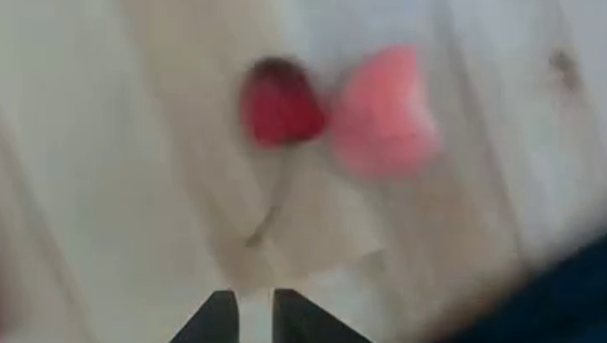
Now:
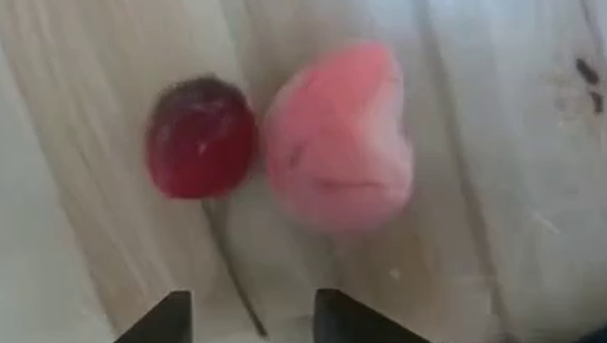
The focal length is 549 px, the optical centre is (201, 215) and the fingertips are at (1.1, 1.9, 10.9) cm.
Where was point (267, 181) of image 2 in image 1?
[336, 140]
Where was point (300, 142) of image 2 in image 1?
[359, 114]
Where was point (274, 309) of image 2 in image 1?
[347, 246]
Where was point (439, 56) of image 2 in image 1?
[458, 52]
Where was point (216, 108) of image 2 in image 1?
[295, 82]
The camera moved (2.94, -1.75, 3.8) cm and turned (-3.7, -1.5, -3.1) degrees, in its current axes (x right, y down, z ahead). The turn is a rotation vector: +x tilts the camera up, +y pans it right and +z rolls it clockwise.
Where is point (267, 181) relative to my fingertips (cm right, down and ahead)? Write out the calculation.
Match in image 1: (336, 140)
Lens distortion: small
Without the rotation = (336, 140) rotated by (3.7, 1.5, 3.1) degrees = (358, 111)
Parallax in x = 358 - 267 = 91 px
Pixels from centre = 358 - 201 = 157 px
Depth = (focal length * move right - pixels from centre * move ahead) / parallax = (549 * 2.94 - 157 * 3.8) / 91 = (1614.06 - 596.6) / 91 = 1017.46 / 91 = 11.2 cm
Right of the camera = (x - centre x) * depth / focal length = (267 - 201) * 11.2 / 549 = 1.3 cm
Down from the camera = (y - centre y) * depth / focal length = (181 - 215) * 11.2 / 549 = -0.7 cm
From the fingertips = (right, down, depth) - fingertips = (1.3, -0.7, 11.2) - (1.1, 1.9, 10.9) = (0.2, -2.6, 0.3) cm
Would the fingertips close on that exact spot? no
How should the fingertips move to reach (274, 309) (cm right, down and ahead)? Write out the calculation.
Match in image 1: (347, 246)
Lens distortion: small
Without the rotation = (347, 246) rotated by (3.7, 1.5, 3.1) degrees = (361, 219)
Parallax in y = 219 - 309 = -90 px
Pixels from centre = 219 - 215 = 4 px
Depth = (focal length * move down - pixels from centre * move ahead) / parallax = (549 * (-1.75) - 4 * 3.8) / (-90) = (-960.75 - 15.2) / (-90) = -975.95 / (-90) = 10.8 cm
Right of the camera = (x - centre x) * depth / focal length = (274 - 201) * 10.8 / 549 = 1.4 cm
Down from the camera = (y - centre y) * depth / focal length = (309 - 215) * 10.8 / 549 = 1.8 cm
From the fingertips = (right, down, depth) - fingertips = (1.4, 1.8, 10.8) - (1.1, 1.9, 10.9) = (0.3, -0.1, -0.1) cm
Would the fingertips close on that exact spot? yes
